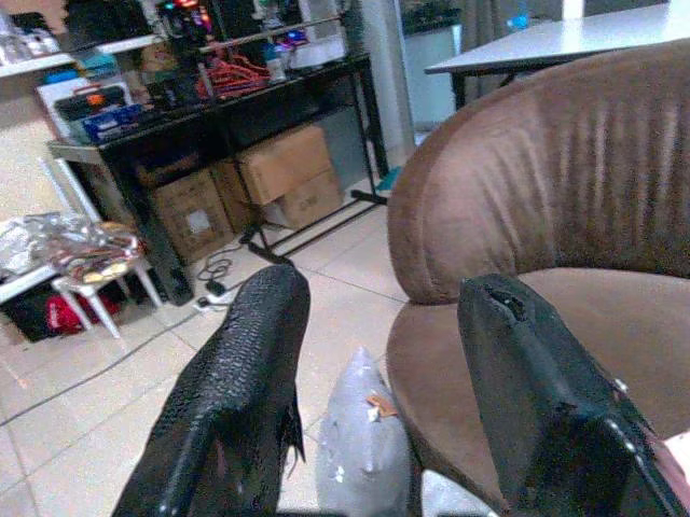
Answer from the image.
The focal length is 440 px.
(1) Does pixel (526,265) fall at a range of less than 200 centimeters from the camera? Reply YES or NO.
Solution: YES
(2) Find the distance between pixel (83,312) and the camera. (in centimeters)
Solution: 182.2 centimeters
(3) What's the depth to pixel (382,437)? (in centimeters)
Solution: 63.3 centimeters
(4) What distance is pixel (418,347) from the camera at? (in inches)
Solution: 29.8 inches
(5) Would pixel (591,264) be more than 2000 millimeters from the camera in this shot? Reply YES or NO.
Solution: NO
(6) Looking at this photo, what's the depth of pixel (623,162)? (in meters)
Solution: 0.768 meters
